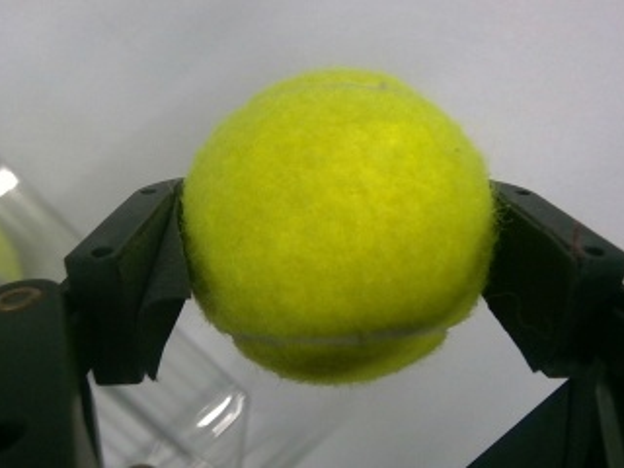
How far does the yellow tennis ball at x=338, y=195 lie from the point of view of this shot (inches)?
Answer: around 3.1 in
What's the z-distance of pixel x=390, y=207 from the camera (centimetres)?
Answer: around 7.9 cm
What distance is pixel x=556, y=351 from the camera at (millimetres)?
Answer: around 82 mm
